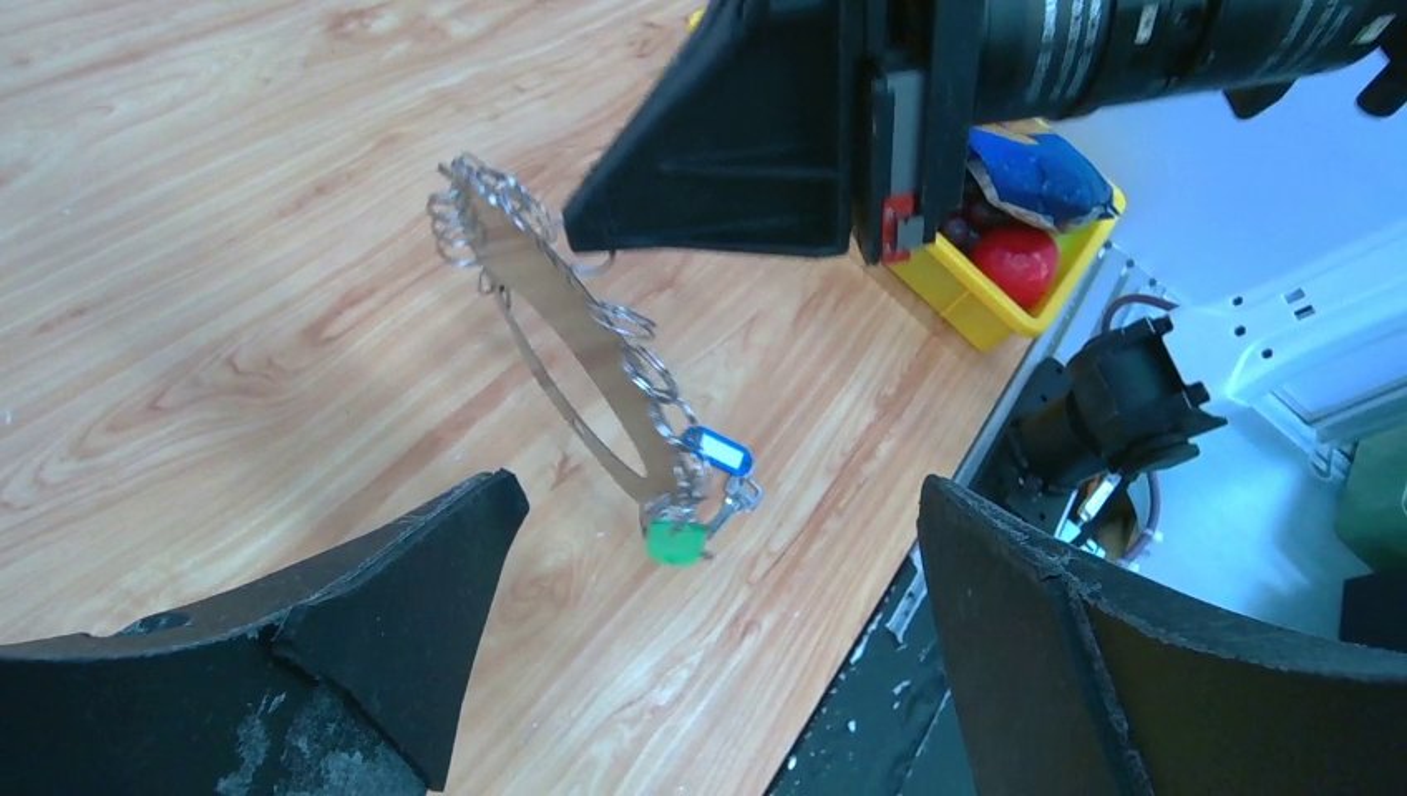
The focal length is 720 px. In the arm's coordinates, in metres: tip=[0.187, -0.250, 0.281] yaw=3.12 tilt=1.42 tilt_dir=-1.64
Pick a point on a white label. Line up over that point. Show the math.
White label: pixel (1140, 40)
Spot straight below the gripper: (548, 685)
Gap right in the image ≈ 0.078 m
Gap up in the image ≈ 0.092 m
Image right, in the arm's axes = (cos(yaw), sin(yaw)) = (cos(3.12), sin(3.12)) = (-1.000, 0.022)
Image up, in the arm's axes = (-sin(yaw), cos(yaw)) = (-0.022, -1.000)
Move = gap right * image right + gap up * image up = 0.078 * (-1.000, 0.022) + 0.092 * (-0.022, -1.000) = (-0.080, -0.090) m
Goal = tip + move = (0.187, -0.250) + (-0.080, -0.090) = (0.107, -0.340) m
Length of the move = sqrt((-0.080)^2 + (-0.090)^2) = 0.120 m
Lined up before moving (within 0.02 m)? 0.120 >= 0.02, so no
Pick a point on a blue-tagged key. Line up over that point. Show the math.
Blue-tagged key: pixel (725, 455)
Spot straight below the gripper: (548, 685)
Gap right in the image ≈ 0.096 m
Gap up in the image ≈ 0.146 m
Image right, in the arm's axes = (cos(yaw), sin(yaw)) = (cos(3.12), sin(3.12)) = (-1.000, 0.022)
Image up, in the arm's axes = (-sin(yaw), cos(yaw)) = (-0.022, -1.000)
Move = gap right * image right + gap up * image up = 0.096 * (-1.000, 0.022) + 0.146 * (-0.022, -1.000) = (-0.099, -0.144) m
Goal = tip + move = (0.187, -0.250) + (-0.099, -0.144) = (0.088, -0.394) m
Length of the move = sqrt((-0.099)^2 + (-0.144)^2) = 0.175 m
Lined up before moving (within 0.02 m)? 0.175 >= 0.02, so no
